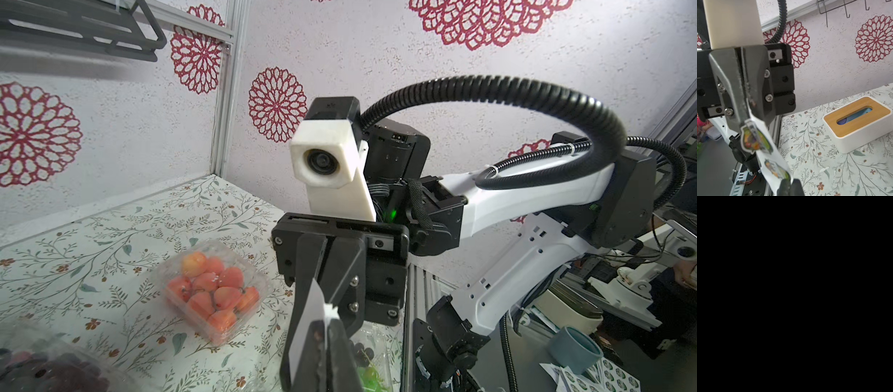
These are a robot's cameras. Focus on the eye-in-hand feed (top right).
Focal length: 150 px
Identify the one closer to the camera: the sheet @ (761,148) or the wooden lid @ (857,122).
sheet
Say the depth of the sticker @ (778,172). In cm, please. No need to be exact. Number only.
9
The wooden lid @ (857,122): how long? In cm, please. No need to be exact. Number only.
17
I want to know how far the sticker @ (778,172) is from the sheet @ (761,148). In cm, please. No need to be exact. Number only.
2
